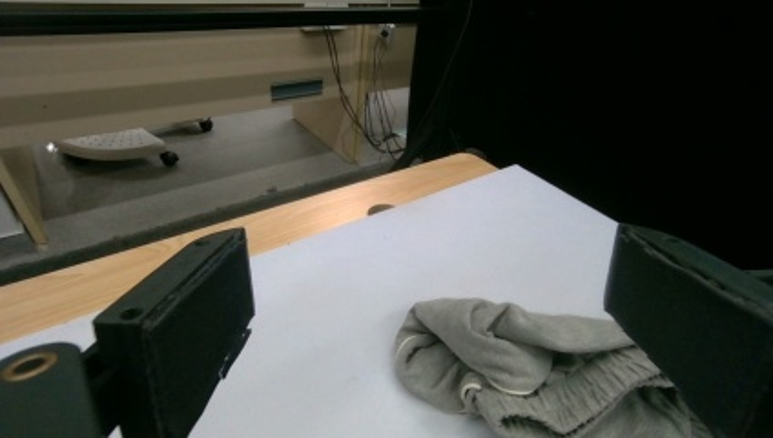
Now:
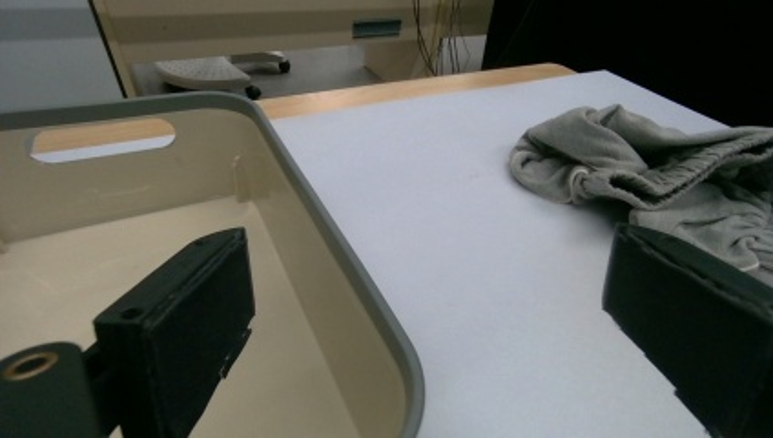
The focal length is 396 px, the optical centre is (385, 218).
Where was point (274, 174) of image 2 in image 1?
out of view
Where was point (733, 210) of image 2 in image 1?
[649, 436]
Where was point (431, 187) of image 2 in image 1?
[291, 413]
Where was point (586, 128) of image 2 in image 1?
[472, 339]
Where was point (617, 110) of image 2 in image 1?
[506, 311]
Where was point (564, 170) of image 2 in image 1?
[455, 372]
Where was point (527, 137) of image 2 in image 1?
[415, 314]
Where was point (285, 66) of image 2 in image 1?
[207, 125]
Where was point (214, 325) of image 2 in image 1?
on the gripper
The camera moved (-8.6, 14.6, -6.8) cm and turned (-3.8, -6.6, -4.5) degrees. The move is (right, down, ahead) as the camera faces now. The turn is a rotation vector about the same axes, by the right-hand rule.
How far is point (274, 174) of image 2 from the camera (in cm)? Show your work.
Match in image 1: out of view, so can't triangulate
Estimated depth ≈ 24.9 cm
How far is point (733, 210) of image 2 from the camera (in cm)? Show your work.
Match in image 1: (649, 436)
Lens distortion: small
Corrected for the turn = (649, 436) rotated by (3.8, 6.6, 4.5) degrees = (690, 442)
Parallax in y = 442 − 210 = 232 px
Pixels from centre = 442 − 218 = 224 px
Depth = (focal length × move down − pixels from centre × move ahead) / parallax = (396 × 14.6 − 224 × (-6.8)) / 232 = (5781.6 − (-1523.2)) / 232 = 7304.8 / 232 = 31.5 cm
